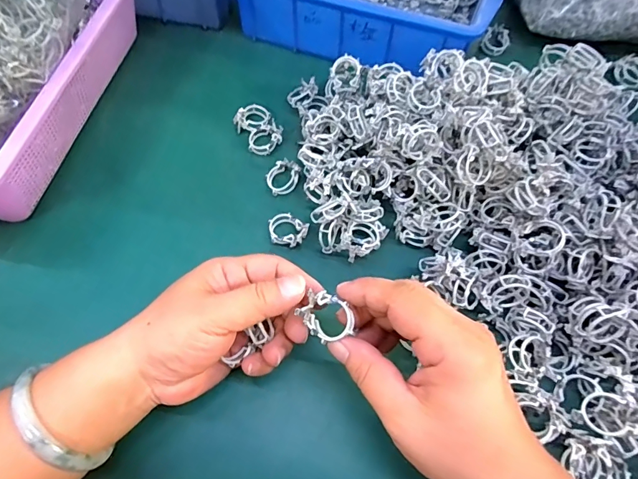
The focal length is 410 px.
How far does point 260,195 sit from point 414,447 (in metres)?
0.227

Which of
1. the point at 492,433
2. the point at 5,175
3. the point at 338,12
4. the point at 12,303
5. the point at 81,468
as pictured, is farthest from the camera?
the point at 338,12

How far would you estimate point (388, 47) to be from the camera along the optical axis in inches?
15.26

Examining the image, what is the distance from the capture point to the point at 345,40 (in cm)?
39.7

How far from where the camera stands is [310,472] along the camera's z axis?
10.34 inches

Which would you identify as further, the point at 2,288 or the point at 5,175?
the point at 2,288

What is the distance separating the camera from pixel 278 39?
427mm

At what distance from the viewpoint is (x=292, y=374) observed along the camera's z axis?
0.288 metres

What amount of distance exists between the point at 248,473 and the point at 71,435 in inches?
4.35

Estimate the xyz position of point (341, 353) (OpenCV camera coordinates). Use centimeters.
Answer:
(1.1, 6.2, 22.7)

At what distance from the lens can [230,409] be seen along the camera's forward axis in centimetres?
27.6

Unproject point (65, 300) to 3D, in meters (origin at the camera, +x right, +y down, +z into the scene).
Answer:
(-0.194, 0.046, 0.301)

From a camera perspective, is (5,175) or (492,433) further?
(5,175)

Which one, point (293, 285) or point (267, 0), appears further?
point (267, 0)

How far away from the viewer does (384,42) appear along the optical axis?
38.5cm

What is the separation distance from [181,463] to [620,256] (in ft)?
1.016

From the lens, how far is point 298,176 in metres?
0.353

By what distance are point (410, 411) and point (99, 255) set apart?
0.261 metres

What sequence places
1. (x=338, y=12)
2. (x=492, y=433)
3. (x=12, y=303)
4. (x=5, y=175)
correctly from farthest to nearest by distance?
(x=338, y=12) → (x=12, y=303) → (x=5, y=175) → (x=492, y=433)

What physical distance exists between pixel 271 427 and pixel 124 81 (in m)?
0.360

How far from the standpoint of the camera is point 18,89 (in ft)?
0.963

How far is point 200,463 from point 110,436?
0.212 feet

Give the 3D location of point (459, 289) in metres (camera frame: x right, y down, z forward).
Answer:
(0.094, 0.034, 0.290)
